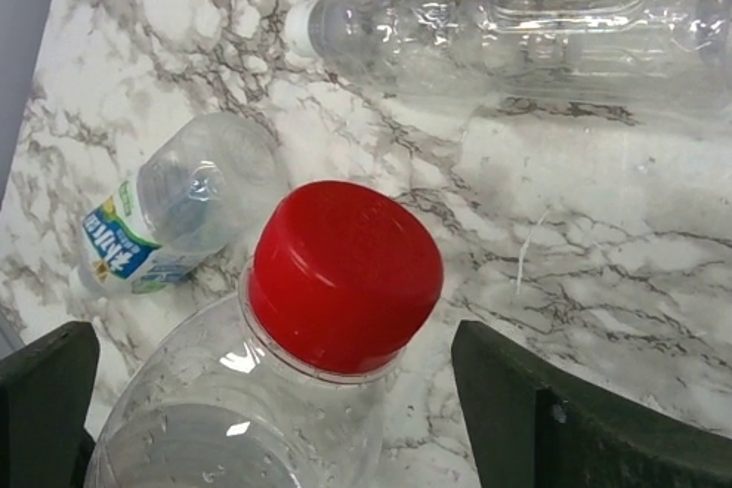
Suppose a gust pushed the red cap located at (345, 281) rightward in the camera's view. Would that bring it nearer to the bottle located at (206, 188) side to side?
No
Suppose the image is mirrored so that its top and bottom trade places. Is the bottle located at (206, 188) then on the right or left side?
Left
